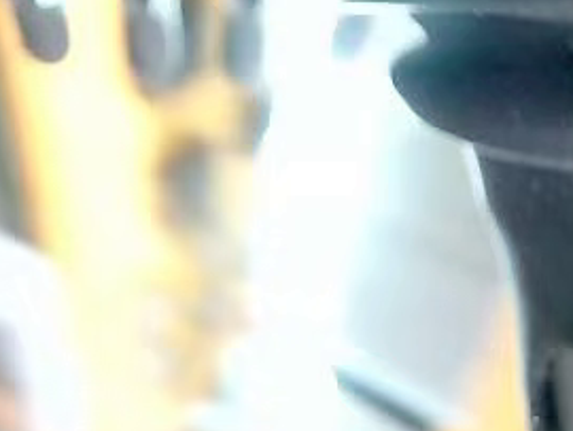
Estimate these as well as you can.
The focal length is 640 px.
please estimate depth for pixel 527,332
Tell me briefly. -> The distance from the camera to pixel 527,332 is 8.6 centimetres.
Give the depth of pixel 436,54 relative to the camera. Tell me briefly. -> Pixel 436,54 sits 7.1 centimetres from the camera.
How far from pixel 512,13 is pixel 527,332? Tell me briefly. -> Pixel 512,13 lies at a distance from pixel 527,332 of about 4.1 centimetres.
